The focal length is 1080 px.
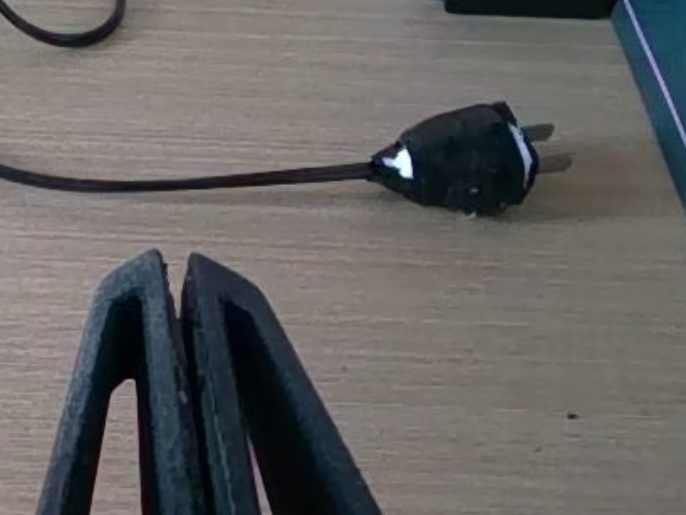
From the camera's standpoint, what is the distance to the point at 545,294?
35.5cm

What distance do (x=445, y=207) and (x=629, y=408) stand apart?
8.4 centimetres

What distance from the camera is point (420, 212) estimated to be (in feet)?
1.20

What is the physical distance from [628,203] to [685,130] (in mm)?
32

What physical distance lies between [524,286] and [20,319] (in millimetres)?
155

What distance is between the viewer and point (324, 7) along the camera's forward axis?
422mm

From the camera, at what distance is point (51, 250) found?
0.32 meters

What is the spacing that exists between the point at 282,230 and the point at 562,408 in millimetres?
98

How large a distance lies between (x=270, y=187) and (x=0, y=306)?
100mm

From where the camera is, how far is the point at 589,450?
321 millimetres

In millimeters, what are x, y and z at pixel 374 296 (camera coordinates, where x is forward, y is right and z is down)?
(339, 8, 12)

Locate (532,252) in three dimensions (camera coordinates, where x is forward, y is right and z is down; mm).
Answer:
(365, 57, -1)

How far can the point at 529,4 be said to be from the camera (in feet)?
1.45

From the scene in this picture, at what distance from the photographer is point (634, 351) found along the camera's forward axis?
13.72 inches

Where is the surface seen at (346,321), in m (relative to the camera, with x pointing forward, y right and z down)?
(0.330, 0.000, 0.019)

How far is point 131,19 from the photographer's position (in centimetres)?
39.5

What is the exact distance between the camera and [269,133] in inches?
14.73
